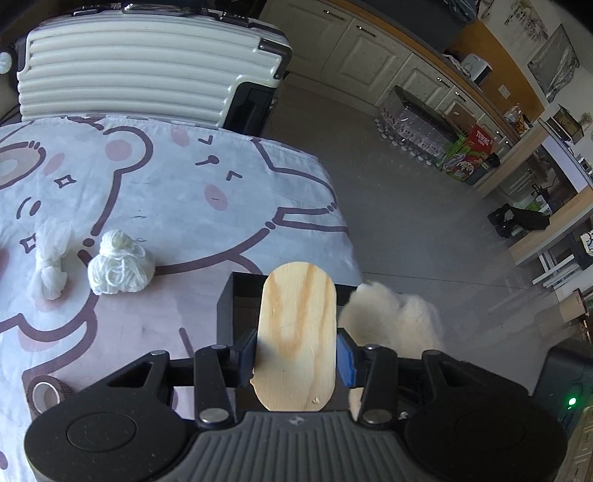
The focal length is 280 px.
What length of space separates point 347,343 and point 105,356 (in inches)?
8.66

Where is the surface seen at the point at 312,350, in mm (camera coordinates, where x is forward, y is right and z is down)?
(139, 9, 41)

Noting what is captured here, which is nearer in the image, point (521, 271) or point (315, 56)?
point (315, 56)

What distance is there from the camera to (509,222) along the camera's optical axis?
4.271 ft

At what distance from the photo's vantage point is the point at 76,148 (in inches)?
11.21

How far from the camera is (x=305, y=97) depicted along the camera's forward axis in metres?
1.085

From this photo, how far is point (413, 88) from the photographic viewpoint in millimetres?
1127

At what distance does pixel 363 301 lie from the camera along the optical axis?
8.57 inches

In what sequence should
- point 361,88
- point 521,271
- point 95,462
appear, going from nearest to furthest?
point 95,462 < point 361,88 < point 521,271

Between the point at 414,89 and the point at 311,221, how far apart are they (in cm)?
129.9

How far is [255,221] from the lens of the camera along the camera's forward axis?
357 mm

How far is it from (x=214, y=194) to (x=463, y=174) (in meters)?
1.613

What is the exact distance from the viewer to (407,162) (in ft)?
3.846

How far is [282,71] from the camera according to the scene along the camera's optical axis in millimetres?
355

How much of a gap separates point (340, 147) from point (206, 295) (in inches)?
33.95

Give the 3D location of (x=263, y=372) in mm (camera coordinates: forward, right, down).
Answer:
(133, -16, 51)

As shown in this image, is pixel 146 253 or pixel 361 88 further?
pixel 361 88

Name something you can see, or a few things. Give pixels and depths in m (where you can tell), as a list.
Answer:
- bear-print tablecloth [185,207]: 0.321 m
- black rectangular tray [225,307]
- pale oval wooden board [296,333]: 0.143 m
